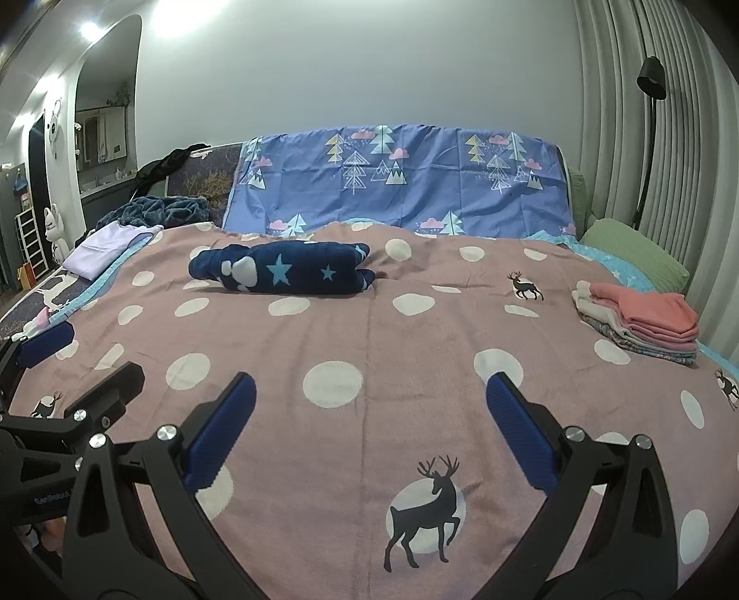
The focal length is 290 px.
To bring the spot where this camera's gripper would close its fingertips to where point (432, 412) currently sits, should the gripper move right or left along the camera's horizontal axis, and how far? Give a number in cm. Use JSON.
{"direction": "right", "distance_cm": 6.2}

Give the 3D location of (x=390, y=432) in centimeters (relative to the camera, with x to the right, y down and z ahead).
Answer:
(1.9, 13.5, 25.4)

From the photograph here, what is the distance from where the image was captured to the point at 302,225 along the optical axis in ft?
3.423

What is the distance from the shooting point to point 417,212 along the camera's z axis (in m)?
1.048

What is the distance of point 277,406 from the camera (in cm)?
28.0

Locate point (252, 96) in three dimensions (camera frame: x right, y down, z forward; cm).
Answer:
(-59.3, -99.5, 107.8)

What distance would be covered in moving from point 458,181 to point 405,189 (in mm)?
220

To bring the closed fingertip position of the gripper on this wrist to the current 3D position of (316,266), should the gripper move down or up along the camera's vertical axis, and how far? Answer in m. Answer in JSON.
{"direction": "up", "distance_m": 0.085}

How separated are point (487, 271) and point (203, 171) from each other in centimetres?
130.4

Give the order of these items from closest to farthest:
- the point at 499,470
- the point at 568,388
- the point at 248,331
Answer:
the point at 499,470, the point at 568,388, the point at 248,331

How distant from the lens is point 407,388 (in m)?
0.302

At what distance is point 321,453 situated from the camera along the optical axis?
235mm

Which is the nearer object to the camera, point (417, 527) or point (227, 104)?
point (417, 527)

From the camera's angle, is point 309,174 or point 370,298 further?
point 309,174

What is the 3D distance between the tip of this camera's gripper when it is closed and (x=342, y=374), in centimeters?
20.5

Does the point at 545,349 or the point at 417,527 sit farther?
the point at 545,349

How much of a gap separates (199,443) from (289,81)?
149.4cm

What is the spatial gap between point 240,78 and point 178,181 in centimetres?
62.9

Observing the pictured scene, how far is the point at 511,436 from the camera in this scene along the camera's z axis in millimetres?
88

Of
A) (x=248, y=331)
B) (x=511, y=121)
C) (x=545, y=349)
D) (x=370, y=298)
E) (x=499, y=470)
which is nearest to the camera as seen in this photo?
(x=499, y=470)

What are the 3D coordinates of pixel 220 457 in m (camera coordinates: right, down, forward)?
(-0.050, 0.054, 0.073)

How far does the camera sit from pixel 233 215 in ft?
3.387

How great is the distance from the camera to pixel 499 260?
0.684 meters

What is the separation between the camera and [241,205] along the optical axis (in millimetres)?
1051

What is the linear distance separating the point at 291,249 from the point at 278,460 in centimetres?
37.6

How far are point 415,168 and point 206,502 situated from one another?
3.790ft

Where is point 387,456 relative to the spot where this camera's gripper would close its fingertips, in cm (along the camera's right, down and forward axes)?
(1.4, 11.3, 10.2)
